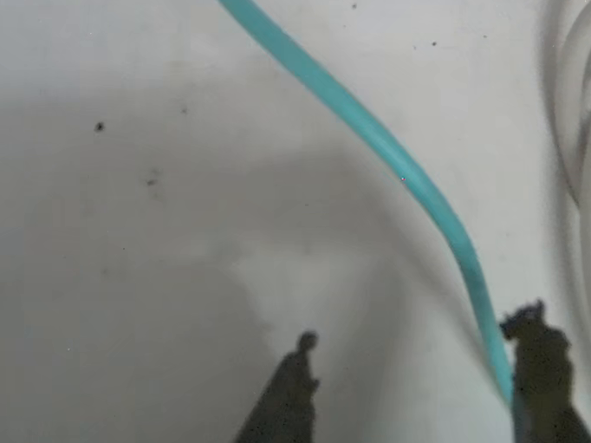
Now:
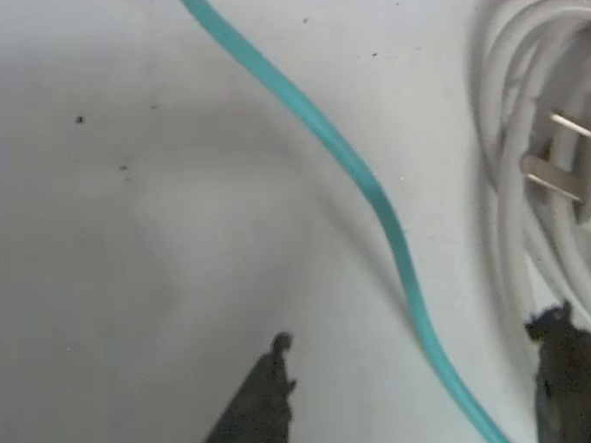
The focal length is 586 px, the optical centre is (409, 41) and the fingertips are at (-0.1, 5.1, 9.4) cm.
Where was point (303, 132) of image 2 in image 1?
[352, 140]
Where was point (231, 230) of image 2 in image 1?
[276, 250]
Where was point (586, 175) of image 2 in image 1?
out of view
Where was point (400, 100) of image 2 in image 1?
[464, 97]
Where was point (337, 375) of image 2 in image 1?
[404, 422]
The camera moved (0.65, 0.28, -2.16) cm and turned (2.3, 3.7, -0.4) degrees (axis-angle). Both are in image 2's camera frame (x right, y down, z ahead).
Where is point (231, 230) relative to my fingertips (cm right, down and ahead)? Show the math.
In image 1: (276, 250)
Lens distortion: small
Without the rotation = (276, 250) rotated by (-2.3, -3.7, 0.4) degrees = (232, 280)
Shift in y = 280 - 230 = 50 px
Pixels from centre = 280 - 41 = 239 px
Depth = (focal length · move down - pixels from centre · move ahead) / shift = (586 · 0.28 - 239 · (-2.16)) / 50 = (164.08 - (-516.24)) / 50 = 680.32 / 50 = 13.6 cm
Right of the camera ≈ -4.1 cm
Down from the camera ≈ 4.1 cm
From the fingertips = (right, down, depth) - fingertips = (-4.1, 4.1, 13.6) - (-0.1, 5.1, 9.4) = (-4.0, -1.0, 4.2) cm
Between the fingers? no
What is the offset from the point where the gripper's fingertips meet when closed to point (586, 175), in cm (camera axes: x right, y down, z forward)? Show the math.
In image 1: out of view, so can't triangulate
Depth ≈ 16.4 cm
Right of the camera ≈ 5.0 cm
Down from the camera ≈ 3.5 cm
From the fingertips = (right, down, depth) - fingertips = (5.0, 3.5, 16.4) - (-0.1, 5.1, 9.4) = (5.1, -1.6, 7.0) cm
Between the fingers? no
